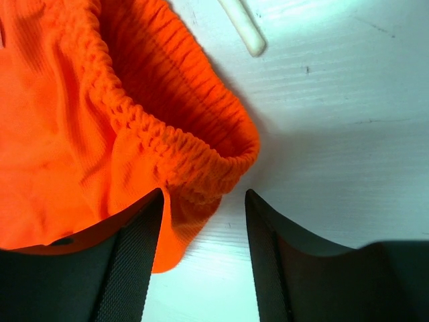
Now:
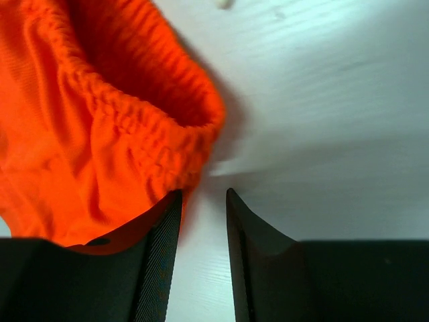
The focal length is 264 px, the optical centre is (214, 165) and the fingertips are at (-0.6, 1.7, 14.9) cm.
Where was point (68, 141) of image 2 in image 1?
[81, 150]
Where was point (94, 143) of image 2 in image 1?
[114, 158]
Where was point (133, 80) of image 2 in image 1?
[161, 102]
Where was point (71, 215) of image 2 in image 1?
[75, 217]
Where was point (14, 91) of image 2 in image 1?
[21, 96]
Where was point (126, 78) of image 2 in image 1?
[154, 99]
